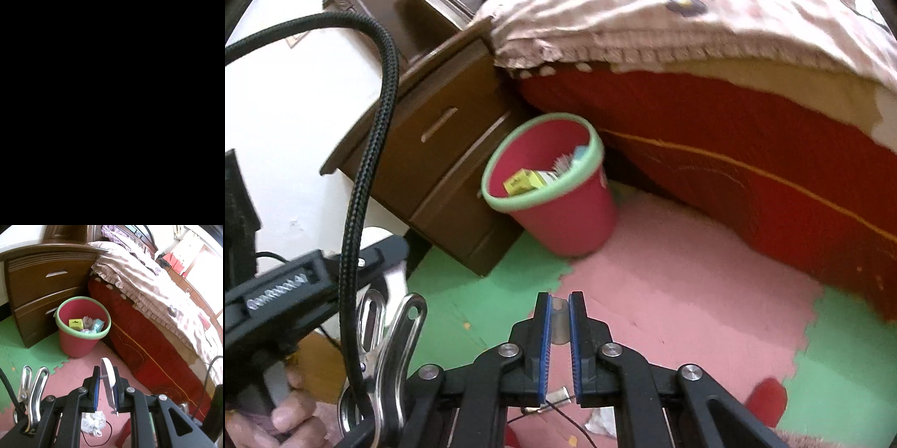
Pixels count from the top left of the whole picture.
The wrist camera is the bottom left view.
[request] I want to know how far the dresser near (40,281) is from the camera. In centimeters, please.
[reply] 27.7cm
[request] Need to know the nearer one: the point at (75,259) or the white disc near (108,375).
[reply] the white disc near (108,375)
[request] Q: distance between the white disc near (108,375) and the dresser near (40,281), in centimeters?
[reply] 38.9cm
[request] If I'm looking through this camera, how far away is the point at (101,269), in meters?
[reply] 0.408m
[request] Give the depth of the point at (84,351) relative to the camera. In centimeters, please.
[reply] 50.4cm
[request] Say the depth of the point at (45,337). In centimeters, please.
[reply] 53.9cm
